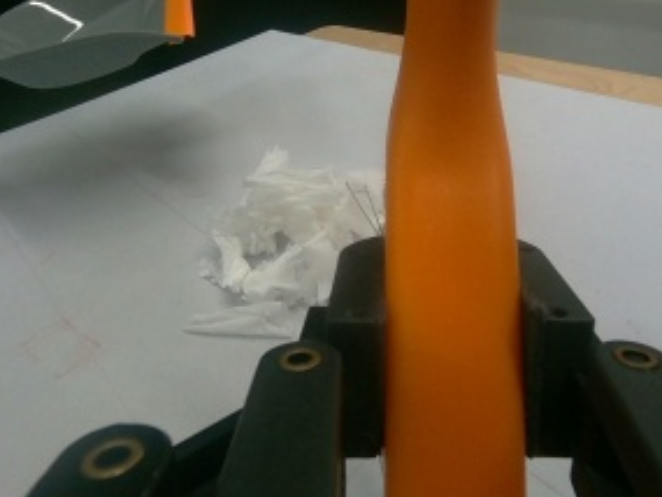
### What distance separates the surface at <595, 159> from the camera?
31.9 cm

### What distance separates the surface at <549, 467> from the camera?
17.6 cm

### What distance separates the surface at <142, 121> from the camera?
50.8 cm

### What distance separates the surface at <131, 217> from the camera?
37.5 cm

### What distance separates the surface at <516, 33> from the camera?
175.3 cm

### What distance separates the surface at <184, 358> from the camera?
25.7 cm

